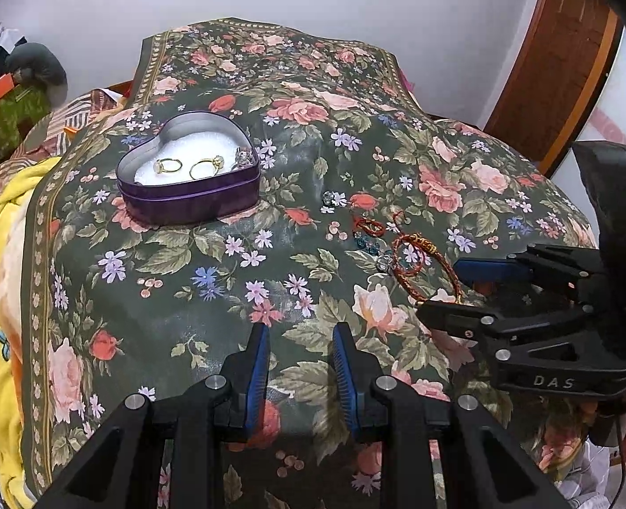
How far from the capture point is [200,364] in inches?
4.26

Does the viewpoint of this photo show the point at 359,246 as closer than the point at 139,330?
No

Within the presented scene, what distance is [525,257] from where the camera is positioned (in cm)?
14.7

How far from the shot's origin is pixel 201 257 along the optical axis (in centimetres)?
15.1

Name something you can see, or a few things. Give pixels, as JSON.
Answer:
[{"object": "plain white wall", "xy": [346, 17]}, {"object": "brown wooden door", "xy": [554, 66]}]

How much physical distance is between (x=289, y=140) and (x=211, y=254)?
122 millimetres

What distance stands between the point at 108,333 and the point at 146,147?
0.430ft

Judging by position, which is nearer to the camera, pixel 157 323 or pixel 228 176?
pixel 157 323

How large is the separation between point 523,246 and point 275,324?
207mm

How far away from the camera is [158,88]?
37.3cm

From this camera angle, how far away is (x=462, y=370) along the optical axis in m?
0.14

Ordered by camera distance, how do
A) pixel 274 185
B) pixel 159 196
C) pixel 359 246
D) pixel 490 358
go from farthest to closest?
1. pixel 274 185
2. pixel 359 246
3. pixel 159 196
4. pixel 490 358

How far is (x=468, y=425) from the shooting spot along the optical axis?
0.05 meters

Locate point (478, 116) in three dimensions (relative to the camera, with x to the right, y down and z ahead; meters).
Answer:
(1.424, -1.183, 1.799)

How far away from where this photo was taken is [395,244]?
18.5 centimetres

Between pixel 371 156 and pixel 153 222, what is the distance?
18.6 cm

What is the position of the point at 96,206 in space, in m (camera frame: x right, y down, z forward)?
(-0.158, -0.037, 0.151)

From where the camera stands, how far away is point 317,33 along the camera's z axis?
1.12 m
